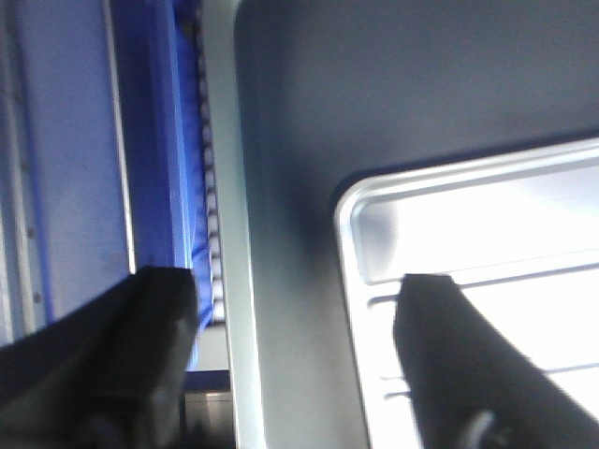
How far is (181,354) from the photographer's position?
0.322 feet

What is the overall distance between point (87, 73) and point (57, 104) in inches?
0.75

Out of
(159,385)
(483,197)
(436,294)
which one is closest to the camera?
(159,385)

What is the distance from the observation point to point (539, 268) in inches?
6.81

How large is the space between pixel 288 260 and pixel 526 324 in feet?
0.30

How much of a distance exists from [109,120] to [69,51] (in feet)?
0.11

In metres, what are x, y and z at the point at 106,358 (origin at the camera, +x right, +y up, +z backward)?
(-0.031, -0.027, -0.079)

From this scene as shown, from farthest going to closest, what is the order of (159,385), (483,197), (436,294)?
(483,197), (436,294), (159,385)

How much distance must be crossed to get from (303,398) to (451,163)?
4.31 inches

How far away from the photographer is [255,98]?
0.18 metres

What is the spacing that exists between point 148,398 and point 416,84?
0.511 feet

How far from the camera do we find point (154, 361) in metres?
0.08

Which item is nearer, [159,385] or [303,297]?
[159,385]

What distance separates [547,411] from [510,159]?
0.398 ft

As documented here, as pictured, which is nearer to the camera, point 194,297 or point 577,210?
point 194,297

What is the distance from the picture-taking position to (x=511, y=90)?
0.588 feet

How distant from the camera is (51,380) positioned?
2.62 inches

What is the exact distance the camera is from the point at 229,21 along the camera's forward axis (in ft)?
0.60

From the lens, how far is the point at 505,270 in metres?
0.17

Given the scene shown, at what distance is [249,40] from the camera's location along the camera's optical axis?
0.606 feet

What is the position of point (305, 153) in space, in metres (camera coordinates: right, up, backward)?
(0.007, 0.020, -0.186)

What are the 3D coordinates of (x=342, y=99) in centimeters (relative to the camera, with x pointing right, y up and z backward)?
(2.1, 4.2, -18.6)
